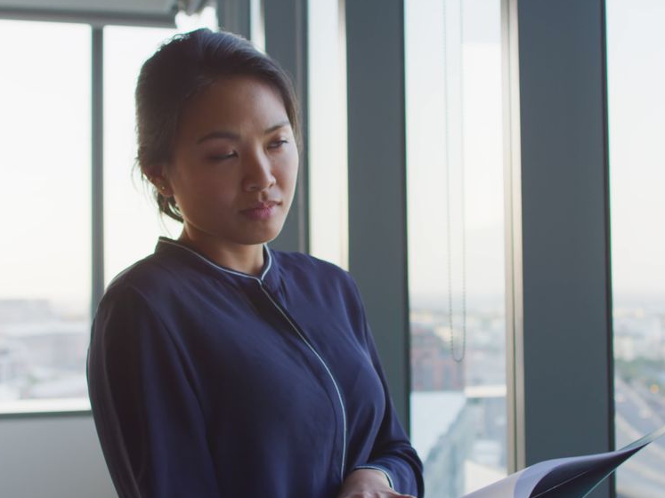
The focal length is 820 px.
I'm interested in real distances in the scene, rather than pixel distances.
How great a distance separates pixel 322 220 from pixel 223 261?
137 centimetres

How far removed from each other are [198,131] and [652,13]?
54 cm

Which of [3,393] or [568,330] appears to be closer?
[568,330]

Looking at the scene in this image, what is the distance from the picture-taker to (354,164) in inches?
70.0

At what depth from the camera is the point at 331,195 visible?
215 cm

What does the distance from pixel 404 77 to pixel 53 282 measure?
3043mm

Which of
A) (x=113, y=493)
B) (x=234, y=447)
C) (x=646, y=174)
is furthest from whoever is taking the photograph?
(x=113, y=493)

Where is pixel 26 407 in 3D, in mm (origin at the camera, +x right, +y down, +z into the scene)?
(-1561, 812, 4244)

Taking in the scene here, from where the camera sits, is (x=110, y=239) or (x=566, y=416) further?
(x=110, y=239)

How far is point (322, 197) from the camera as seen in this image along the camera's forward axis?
230 centimetres

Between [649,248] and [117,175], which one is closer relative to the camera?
[649,248]

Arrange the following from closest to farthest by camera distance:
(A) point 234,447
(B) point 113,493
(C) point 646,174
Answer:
(A) point 234,447 → (C) point 646,174 → (B) point 113,493

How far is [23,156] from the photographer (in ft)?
14.0

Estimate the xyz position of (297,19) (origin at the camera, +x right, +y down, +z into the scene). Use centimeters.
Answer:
(-11, -71, 252)

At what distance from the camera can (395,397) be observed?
1787mm

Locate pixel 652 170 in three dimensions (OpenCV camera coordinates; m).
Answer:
(0.38, -0.09, 0.94)

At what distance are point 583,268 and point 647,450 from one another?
23cm

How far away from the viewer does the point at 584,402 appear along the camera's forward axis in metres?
1.03

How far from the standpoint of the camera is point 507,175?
108 centimetres

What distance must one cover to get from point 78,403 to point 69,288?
601mm

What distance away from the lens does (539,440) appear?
3.40ft

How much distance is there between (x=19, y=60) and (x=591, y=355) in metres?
3.92

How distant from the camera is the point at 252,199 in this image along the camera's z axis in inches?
35.2
